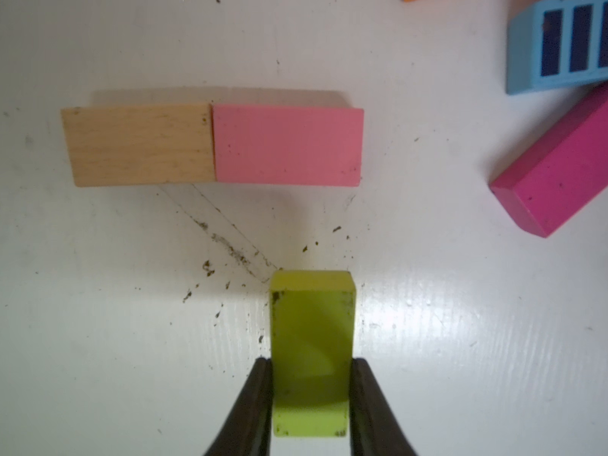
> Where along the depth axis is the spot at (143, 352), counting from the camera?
138 mm.
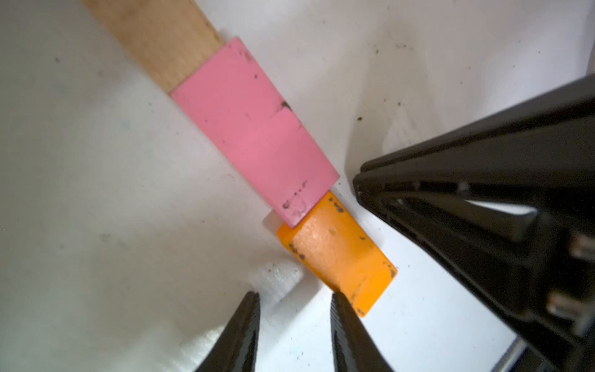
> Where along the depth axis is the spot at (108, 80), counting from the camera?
65 mm.
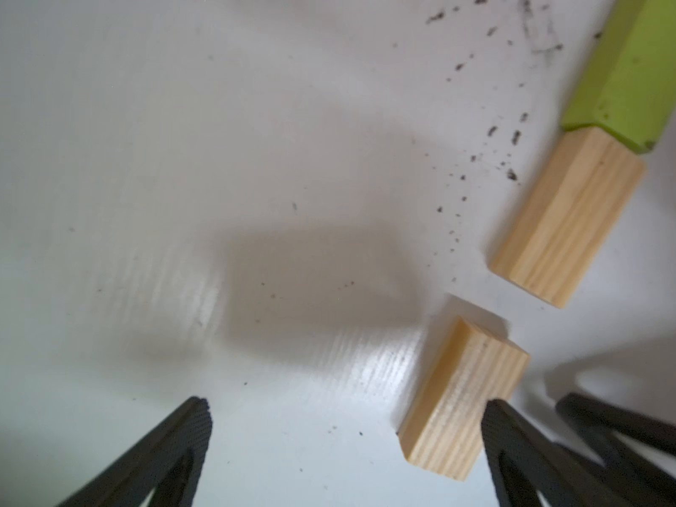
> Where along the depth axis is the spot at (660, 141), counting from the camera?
113 mm.
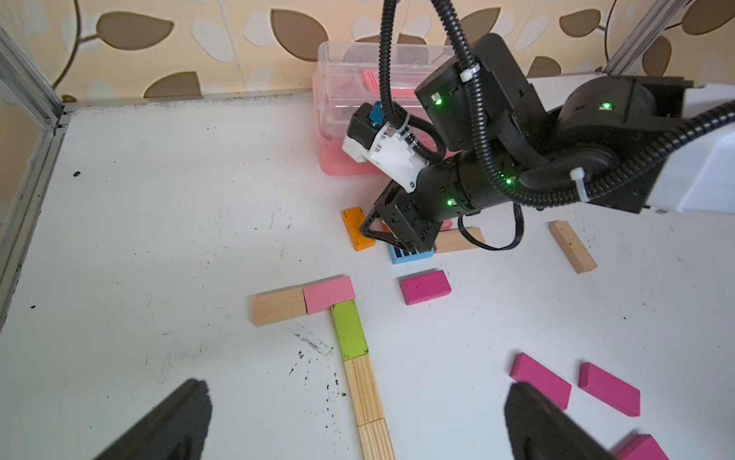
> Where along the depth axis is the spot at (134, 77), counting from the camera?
502 mm.
